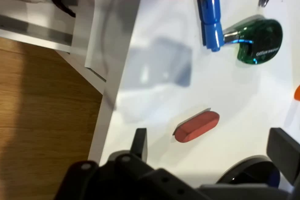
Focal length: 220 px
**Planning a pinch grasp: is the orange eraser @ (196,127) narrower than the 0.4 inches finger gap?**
no

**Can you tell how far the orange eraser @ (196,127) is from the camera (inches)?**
10 inches

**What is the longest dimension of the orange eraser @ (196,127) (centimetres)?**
6 centimetres

